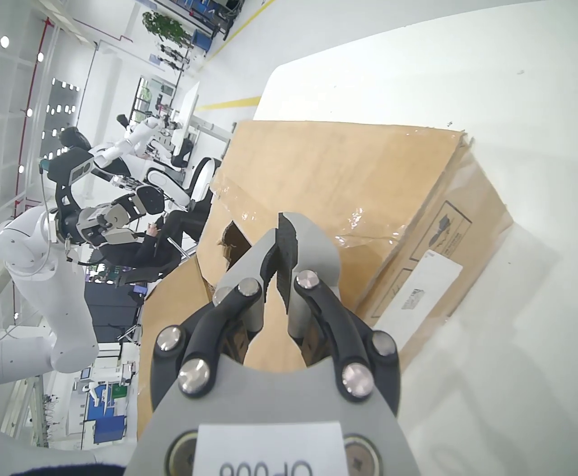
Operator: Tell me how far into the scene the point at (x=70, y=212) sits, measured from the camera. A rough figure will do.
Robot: 35 cm.
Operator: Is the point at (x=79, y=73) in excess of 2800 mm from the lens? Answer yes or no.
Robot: Yes.
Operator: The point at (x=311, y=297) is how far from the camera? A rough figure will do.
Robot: 8 cm.
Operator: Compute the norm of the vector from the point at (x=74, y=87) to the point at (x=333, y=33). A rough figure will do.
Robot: 725 cm.
